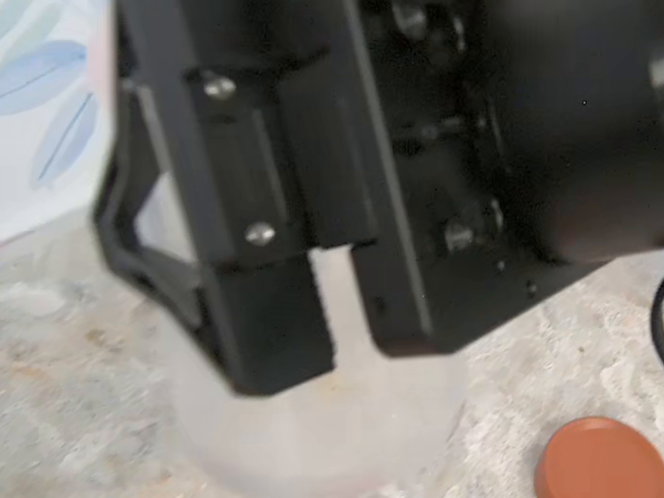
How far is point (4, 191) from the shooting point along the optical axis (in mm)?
555

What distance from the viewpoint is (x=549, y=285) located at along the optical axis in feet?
0.356

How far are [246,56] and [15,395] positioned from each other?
1.332 feet

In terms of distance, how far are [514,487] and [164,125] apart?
0.338m

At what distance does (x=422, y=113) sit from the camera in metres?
0.094

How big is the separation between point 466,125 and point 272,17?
31 millimetres

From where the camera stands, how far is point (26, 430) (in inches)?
16.65

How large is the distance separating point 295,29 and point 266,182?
0.067 feet

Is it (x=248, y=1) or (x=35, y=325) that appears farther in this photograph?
(x=35, y=325)

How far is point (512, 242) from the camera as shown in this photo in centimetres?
10.4

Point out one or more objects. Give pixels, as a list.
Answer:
- wide clear jar (311, 437)

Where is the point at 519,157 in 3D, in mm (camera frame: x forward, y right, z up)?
(102, 31, 14)

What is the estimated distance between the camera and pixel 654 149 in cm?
8.9

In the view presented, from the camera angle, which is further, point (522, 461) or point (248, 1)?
point (522, 461)

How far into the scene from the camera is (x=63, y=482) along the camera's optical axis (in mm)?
397

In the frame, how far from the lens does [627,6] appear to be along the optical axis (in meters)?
0.089

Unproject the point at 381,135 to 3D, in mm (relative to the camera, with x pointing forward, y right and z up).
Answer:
(89, 7, 14)

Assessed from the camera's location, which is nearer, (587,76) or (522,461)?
(587,76)
